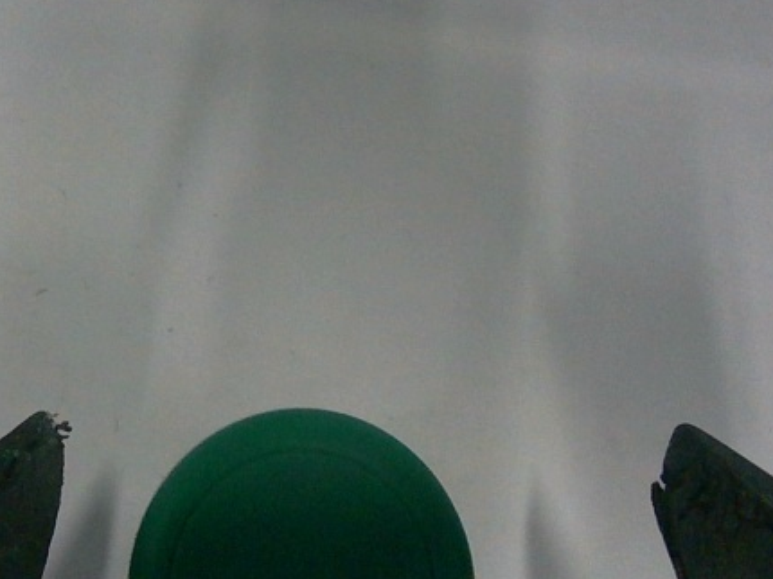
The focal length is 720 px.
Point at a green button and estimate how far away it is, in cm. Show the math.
Position in the image: (302, 567)
Edge pixels: (133, 552), (468, 552)
Size in pixels = 468 - 133 = 335 px
True size ≈ 4.1 cm
Distance from the camera = focal length × true size / size in pixels = 720 × 4.1 / 335 = 8.8 cm
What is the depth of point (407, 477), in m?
0.08
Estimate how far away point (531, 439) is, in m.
0.16
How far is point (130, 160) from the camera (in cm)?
17.9
